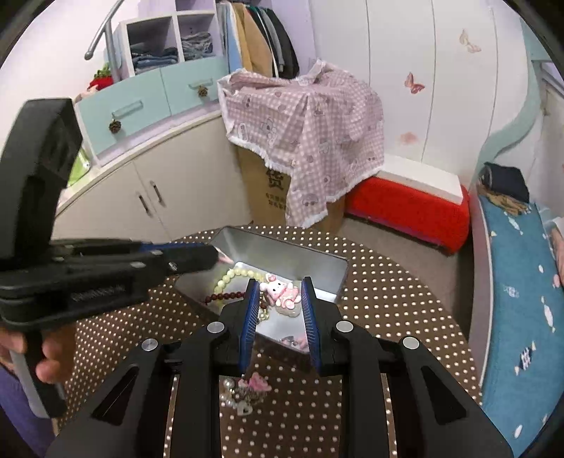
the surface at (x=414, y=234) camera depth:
112 cm
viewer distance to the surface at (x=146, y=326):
22 cm
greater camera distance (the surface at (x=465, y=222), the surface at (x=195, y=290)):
The surface at (x=465, y=222)
